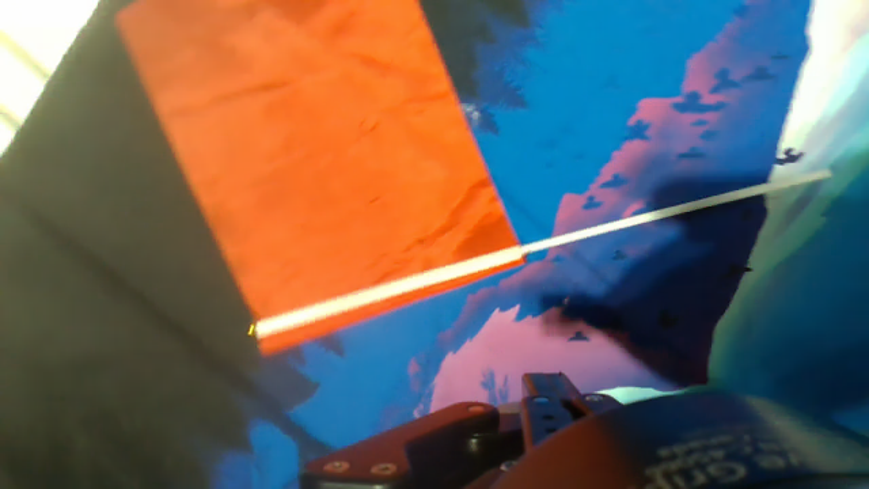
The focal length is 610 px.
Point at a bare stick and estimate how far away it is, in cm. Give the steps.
Pixel: (667, 215)
Endpoints: (253, 331), (817, 169)
Apparent size = sqrt((817 - 253)^2 + (331 - 169)^2) = 587 px
Actual size ≈ 39.7 cm
Distance from the camera = focal length * actual size / apparent size = 610 * 39.7 / 587 = 41.3 cm
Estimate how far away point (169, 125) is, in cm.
43.7
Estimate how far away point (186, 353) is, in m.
0.461
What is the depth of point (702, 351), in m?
0.415
